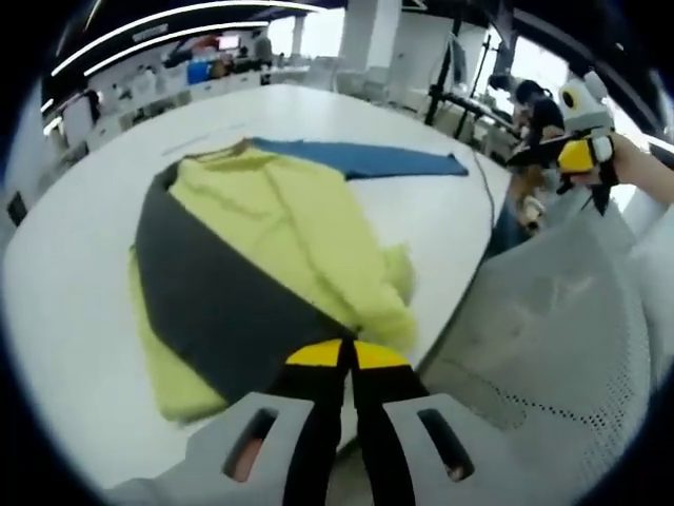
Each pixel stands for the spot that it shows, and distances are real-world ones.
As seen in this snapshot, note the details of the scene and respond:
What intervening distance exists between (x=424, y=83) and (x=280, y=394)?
16.419ft

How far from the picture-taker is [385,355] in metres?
0.095

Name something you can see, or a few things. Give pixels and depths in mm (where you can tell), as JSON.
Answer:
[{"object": "long blue sleeve", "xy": [358, 158], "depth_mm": 362}, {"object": "yellow garment", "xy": [275, 221], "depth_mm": 232}, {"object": "white table", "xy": [74, 264]}]

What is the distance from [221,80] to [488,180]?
7.944ft

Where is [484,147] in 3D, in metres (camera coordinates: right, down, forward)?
(1.273, -0.924, 1.614)

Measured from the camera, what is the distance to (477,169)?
0.461m

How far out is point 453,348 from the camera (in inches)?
7.22

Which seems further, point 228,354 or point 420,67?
point 420,67

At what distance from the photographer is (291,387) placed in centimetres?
6.9

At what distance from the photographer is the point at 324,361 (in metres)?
0.089

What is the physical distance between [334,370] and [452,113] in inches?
82.76

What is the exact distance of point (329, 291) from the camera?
0.185 metres

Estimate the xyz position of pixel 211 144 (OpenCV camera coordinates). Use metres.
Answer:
(-0.276, -0.209, 0.360)

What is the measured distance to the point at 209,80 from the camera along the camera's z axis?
142.8 centimetres

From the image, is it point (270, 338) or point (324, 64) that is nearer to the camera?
point (270, 338)

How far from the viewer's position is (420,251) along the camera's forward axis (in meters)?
0.239

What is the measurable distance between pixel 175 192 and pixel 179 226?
0.306 feet

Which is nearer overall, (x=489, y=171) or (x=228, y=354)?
(x=228, y=354)
